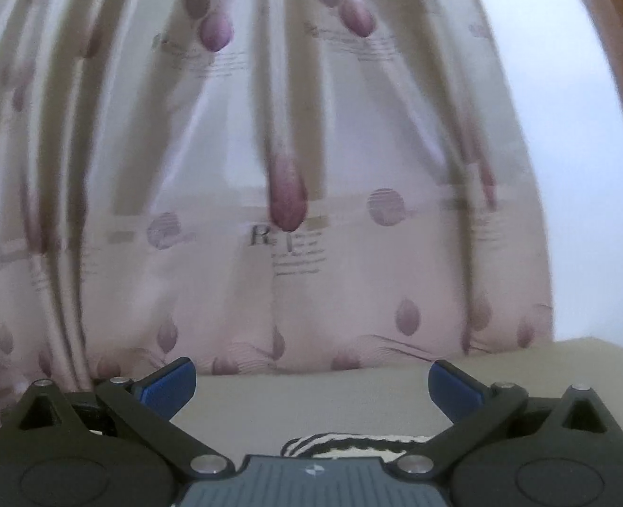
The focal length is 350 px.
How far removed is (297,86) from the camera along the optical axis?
0.625 meters

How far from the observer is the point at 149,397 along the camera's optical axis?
0.094 meters

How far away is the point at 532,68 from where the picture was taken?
2.204 ft

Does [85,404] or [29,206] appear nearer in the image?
[85,404]

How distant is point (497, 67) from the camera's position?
0.653 m

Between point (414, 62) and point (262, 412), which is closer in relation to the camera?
point (262, 412)

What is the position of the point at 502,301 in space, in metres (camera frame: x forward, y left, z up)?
(0.673, -0.413, -0.099)

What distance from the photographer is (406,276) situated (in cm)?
70.6

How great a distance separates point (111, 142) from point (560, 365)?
3.421 ft

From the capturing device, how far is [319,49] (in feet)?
2.122

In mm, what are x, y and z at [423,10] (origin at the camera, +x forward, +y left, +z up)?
(611, -246, 541)

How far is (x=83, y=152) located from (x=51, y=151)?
115 millimetres

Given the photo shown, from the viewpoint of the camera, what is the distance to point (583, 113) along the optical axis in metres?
0.672

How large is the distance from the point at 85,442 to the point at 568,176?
0.961 m

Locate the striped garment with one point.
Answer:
(346, 444)

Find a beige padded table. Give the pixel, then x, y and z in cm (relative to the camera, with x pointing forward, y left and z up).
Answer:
[318,407], at (54.4, -1.1, -25.4)

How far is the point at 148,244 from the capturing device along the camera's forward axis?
694mm

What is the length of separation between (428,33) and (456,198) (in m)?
0.371

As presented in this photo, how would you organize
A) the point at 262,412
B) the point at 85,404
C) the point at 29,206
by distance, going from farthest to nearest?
the point at 29,206
the point at 262,412
the point at 85,404
